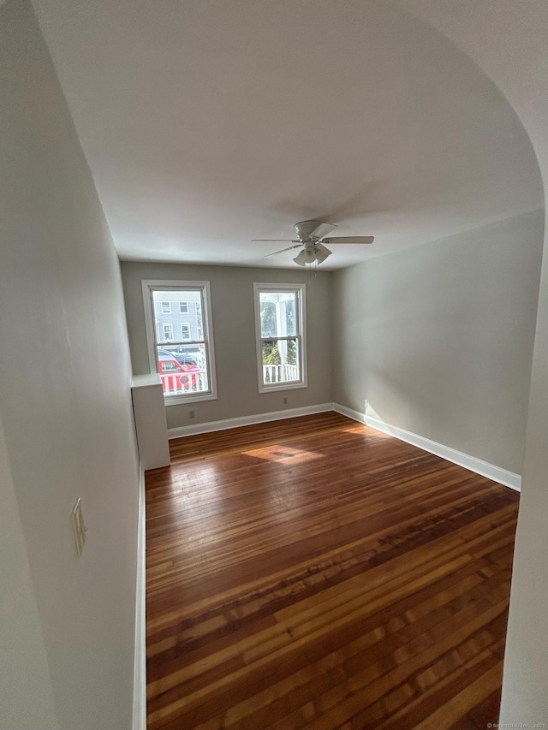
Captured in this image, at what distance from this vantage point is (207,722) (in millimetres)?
1162

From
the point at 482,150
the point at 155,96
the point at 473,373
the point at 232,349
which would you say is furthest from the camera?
the point at 232,349

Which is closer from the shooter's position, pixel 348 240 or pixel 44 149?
pixel 44 149

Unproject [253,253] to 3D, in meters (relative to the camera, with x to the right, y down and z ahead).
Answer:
(-0.25, -1.35, 3.48)

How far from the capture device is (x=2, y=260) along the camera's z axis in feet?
1.45

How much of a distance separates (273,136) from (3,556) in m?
1.66

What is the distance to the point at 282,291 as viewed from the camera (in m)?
4.63

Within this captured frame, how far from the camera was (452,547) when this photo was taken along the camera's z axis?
1999 millimetres

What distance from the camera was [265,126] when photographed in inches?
49.7

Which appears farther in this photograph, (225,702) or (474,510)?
(474,510)

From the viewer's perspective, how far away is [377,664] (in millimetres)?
1334

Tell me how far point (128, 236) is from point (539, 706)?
356cm

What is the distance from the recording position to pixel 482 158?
155 cm

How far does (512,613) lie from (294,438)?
3.14 metres

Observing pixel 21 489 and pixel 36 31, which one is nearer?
pixel 21 489

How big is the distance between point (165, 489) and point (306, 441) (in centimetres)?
187

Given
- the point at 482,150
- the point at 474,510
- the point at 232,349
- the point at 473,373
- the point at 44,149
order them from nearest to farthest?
the point at 44,149 < the point at 482,150 < the point at 474,510 < the point at 473,373 < the point at 232,349

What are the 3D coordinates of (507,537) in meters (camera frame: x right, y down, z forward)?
(1.68, 1.25, 2.06)

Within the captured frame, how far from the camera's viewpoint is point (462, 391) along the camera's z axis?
9.88 feet

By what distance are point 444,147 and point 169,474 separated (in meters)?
3.48

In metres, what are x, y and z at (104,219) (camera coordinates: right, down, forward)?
(-1.24, -1.07, 2.11)

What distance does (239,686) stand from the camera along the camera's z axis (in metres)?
1.27

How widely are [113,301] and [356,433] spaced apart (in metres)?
3.44
